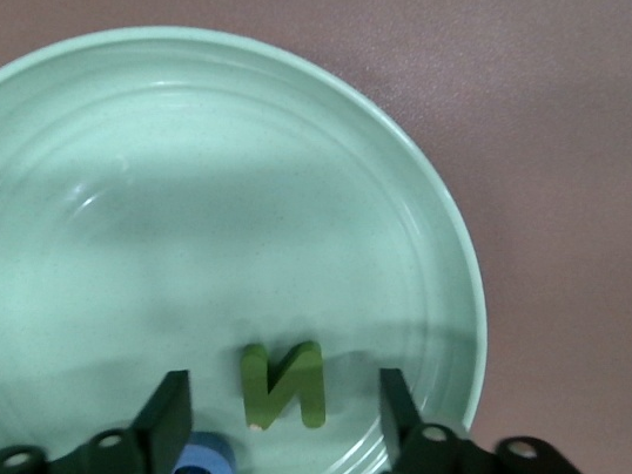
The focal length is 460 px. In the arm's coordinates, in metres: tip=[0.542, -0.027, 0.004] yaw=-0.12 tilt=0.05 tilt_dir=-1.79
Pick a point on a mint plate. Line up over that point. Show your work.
Mint plate: at (76, 173)
Spot straight below the gripper: (283, 387)
Error right in the picture: about -0.069 m
Error up in the picture: about 0.078 m
Picture right, in the arm's axes = (cos(yaw), sin(yaw)) = (cos(-0.12), sin(-0.12)) = (0.993, -0.120)
Picture up, in the arm's axes = (-sin(yaw), cos(yaw)) = (0.120, 0.993)
Move = error right * picture right + error up * picture up = -0.069 * (0.993, -0.120) + 0.078 * (0.120, 0.993) = (-0.059, 0.086) m
Target = tip + move = (0.542, -0.027) + (-0.059, 0.086) = (0.483, 0.059) m
Distance to move = sqrt((-0.059)^2 + 0.086^2) = 0.104 m
Already lined up (within 0.02 m)? 0.104 >= 0.02, so no
